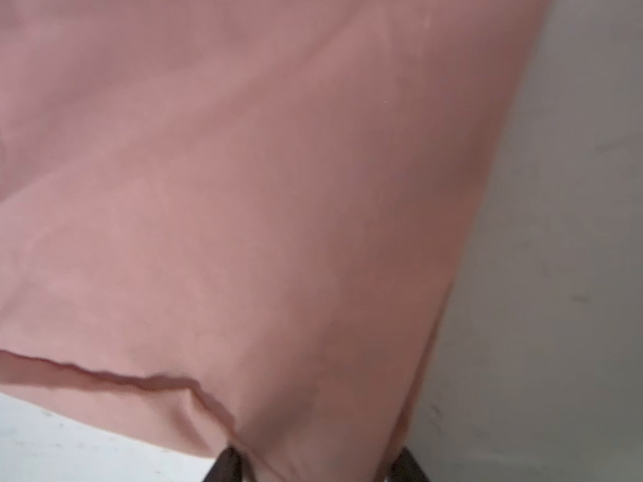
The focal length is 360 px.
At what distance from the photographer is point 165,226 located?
83mm

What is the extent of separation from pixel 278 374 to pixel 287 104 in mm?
60

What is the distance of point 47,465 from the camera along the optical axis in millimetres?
146

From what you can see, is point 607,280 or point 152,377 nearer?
point 607,280

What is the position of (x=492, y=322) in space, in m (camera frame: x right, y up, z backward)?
(0.037, -0.017, -0.078)

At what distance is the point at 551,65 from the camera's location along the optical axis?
62 millimetres

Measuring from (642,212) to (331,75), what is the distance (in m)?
0.06

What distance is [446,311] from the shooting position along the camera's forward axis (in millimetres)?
80

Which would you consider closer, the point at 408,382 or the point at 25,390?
the point at 408,382

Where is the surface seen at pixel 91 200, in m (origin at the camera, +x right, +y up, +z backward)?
(-0.054, 0.009, -0.085)

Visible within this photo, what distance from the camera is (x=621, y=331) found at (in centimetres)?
7.1

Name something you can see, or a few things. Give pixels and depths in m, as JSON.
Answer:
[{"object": "fabric", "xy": [191, 164], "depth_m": 0.077}]

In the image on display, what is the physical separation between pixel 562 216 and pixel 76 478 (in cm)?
18.8

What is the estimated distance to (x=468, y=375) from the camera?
0.08 metres

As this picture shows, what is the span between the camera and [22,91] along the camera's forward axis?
8.2cm

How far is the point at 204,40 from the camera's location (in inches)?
2.75

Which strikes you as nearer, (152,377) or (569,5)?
(569,5)

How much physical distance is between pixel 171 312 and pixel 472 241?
7.3cm
